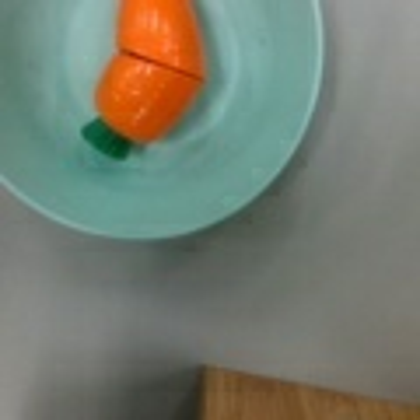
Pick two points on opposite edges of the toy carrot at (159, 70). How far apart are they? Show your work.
Real size ≈ 3.3 cm
Endpoints: (113, 57), (200, 82)
Apparent size = √((200 - 113)² + (82 - 57)²) = 91 px
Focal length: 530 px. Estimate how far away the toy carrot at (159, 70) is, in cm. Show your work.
Distance = focal length × real size / apparent size = 530 × 3.3 / 91 = 19.2 cm
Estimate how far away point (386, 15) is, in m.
0.222
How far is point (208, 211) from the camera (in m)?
0.202
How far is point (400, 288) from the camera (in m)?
0.254
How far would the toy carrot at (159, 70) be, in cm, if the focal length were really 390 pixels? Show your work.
Distance = focal length × real size / apparent size = 390 × 3.3 / 91 = 14.1 cm
